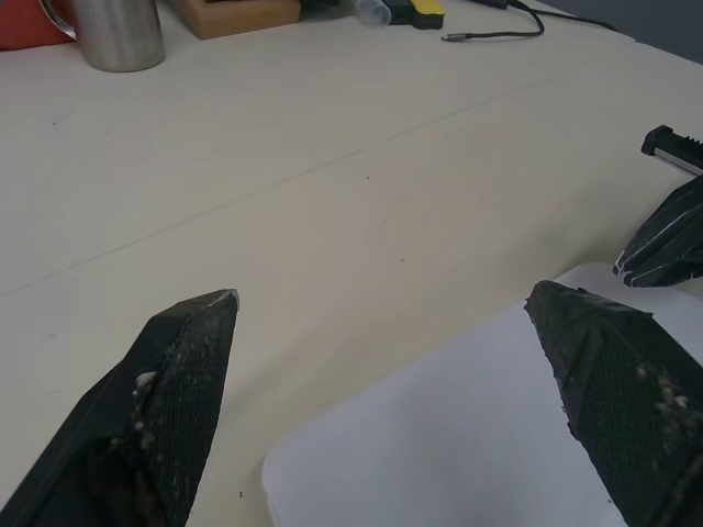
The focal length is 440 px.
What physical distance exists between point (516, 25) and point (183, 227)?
0.511m

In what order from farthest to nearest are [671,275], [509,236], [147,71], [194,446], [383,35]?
1. [383,35]
2. [147,71]
3. [509,236]
4. [671,275]
5. [194,446]

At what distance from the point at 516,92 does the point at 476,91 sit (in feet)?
0.141

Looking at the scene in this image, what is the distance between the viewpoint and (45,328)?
0.204 metres

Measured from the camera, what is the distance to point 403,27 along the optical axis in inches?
19.71

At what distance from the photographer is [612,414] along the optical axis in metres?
0.071

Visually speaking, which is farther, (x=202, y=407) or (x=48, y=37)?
(x=48, y=37)

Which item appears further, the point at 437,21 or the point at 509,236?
the point at 437,21

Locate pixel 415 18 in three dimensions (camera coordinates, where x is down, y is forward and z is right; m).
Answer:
(-0.289, 0.500, 0.075)

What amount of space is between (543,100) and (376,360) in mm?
338

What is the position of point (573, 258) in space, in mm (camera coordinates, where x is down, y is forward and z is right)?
(-4, 264, 137)

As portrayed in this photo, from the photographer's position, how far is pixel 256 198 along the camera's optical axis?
27.8 cm

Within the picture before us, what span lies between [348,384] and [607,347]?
0.440 feet

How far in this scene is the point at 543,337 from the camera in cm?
9.8

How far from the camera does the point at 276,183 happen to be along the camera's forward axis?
11.40 inches

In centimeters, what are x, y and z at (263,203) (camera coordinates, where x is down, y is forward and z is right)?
(-3.9, 27.5, -5.6)

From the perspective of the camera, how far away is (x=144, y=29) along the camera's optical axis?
0.363m

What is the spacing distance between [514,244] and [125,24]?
0.351m

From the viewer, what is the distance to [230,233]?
255 mm

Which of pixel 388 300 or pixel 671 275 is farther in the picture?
pixel 388 300

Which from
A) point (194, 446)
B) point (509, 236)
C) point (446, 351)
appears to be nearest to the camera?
point (194, 446)

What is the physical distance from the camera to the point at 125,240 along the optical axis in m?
0.246

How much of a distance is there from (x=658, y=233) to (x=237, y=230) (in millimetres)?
206
